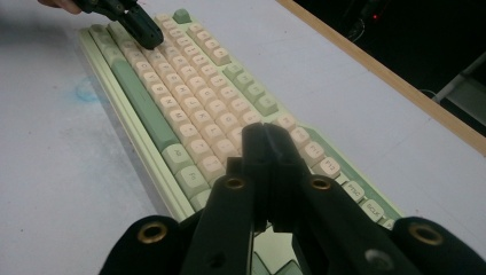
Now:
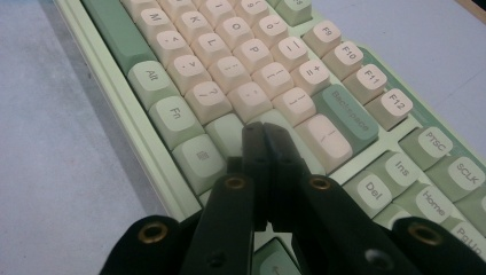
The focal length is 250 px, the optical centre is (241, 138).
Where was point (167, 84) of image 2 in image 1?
[187, 158]
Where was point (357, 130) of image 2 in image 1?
hidden
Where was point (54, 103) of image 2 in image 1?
[112, 170]
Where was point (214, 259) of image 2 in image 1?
on the gripper
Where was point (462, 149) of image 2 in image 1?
[375, 195]
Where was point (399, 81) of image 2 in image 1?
[335, 151]
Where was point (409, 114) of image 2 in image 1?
[341, 172]
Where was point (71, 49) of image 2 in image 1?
[121, 134]
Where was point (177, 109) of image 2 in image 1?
[193, 173]
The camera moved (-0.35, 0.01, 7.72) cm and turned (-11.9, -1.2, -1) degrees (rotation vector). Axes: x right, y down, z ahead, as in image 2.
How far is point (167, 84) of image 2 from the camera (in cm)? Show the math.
Match in image 1: (187, 158)
Lens distortion: small
With the camera's turn undone = (187, 158) rotated by (11.9, 1.2, 1) degrees = (192, 105)
Disparity in x = 192 - 167 = 25 px
Pixels from centre = 192 - 241 = -49 px
Depth = (focal length * move right - pixels from centre * move ahead) / disparity = (250 * (-0.35) - (-49) * 7.72) / 25 = (-87.5 - (-378.28)) / 25 = 290.78 / 25 = 11.6 cm
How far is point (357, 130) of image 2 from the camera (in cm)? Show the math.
Match in image 1: hidden, so can't triangulate
Estimated depth ~ 12.1 cm
